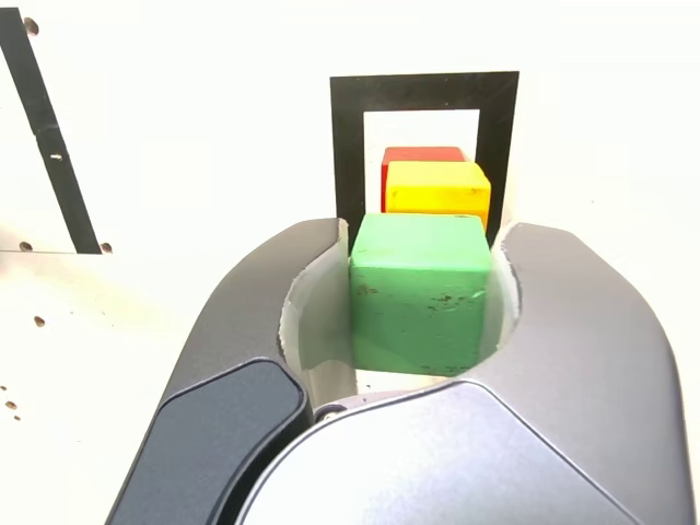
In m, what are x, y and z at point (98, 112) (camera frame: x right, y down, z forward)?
(-0.149, -0.091, 0.254)

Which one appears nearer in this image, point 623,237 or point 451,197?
point 451,197

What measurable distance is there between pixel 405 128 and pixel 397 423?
0.669 feet

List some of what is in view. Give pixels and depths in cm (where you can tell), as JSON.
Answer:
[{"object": "red cube", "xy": [419, 156]}, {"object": "yellow cube", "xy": [438, 191], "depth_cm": 16.8}, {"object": "green cube", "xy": [417, 292], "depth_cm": 11.3}]

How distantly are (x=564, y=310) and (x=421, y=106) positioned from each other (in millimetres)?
182

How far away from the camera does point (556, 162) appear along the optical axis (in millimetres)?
233

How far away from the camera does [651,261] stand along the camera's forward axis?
0.252m

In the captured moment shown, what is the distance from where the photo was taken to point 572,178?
0.775ft

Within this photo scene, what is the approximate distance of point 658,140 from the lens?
0.728 ft

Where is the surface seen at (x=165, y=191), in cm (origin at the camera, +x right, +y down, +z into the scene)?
(-11.5, -4.5, 27.1)

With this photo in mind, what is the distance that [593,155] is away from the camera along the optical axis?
0.229 metres

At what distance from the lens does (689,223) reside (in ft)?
0.783

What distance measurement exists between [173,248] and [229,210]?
5.3cm

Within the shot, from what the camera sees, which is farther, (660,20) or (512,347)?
(660,20)

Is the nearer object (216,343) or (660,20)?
(216,343)

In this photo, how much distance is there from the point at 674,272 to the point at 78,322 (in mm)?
416

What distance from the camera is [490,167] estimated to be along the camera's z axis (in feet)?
0.785

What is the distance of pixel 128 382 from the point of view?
354 millimetres
